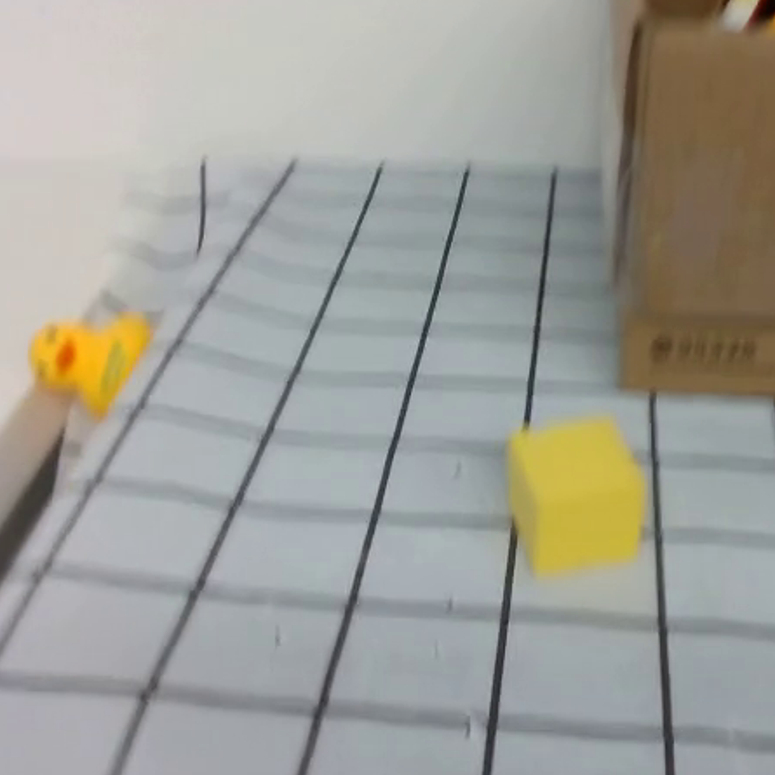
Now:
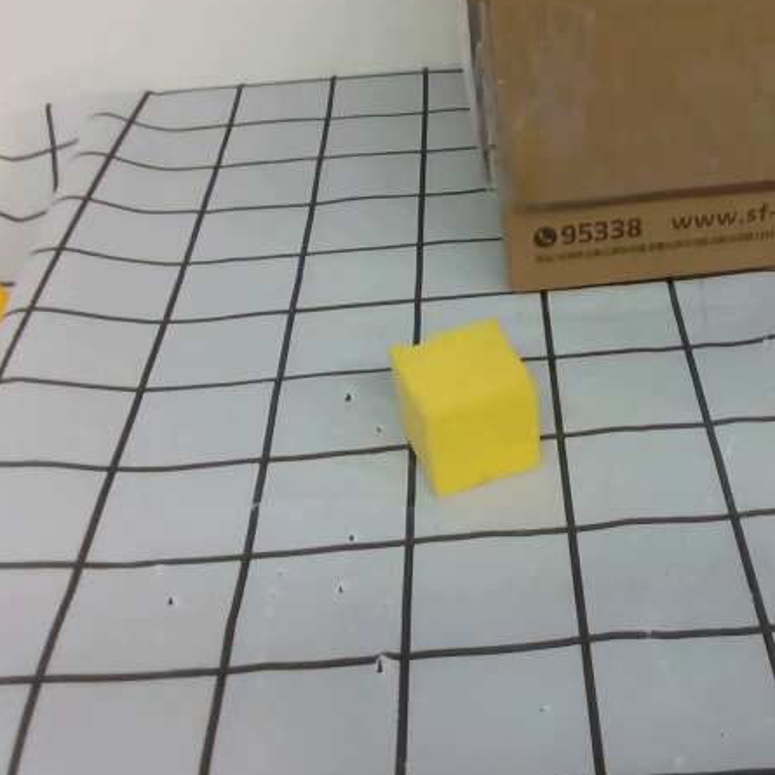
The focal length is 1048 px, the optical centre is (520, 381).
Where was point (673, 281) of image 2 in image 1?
out of view
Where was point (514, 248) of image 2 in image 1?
[630, 349]
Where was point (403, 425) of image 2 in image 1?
[509, 502]
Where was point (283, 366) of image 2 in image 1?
[399, 428]
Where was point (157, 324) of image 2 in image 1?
[288, 373]
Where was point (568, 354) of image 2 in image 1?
[672, 454]
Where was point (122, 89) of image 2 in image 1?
[275, 153]
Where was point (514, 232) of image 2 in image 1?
[633, 336]
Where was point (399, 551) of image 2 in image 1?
[494, 622]
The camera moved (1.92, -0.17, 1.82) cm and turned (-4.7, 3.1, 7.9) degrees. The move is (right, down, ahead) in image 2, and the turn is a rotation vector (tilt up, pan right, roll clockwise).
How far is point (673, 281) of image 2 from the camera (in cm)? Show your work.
In image 1: out of view, so can't triangulate
Depth by eye ≈ 40.9 cm
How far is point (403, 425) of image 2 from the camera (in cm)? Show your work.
In image 1: (509, 502)
Lens distortion: small
Without the rotation = (509, 502) rotated by (4.7, -3.1, -7.9) degrees = (463, 420)
Disparity in x = 463 − 403 = 60 px
Pixels from centre = 463 − 520 = -57 px
Depth = (focal length × move right − pixels from centre × move ahead) / disparity = (1048 × 1.92 − (-57) × 1.82) / 60 = (2012.16 − (-103.74)) / 60 = 2115.9 / 60 = 35.3 cm
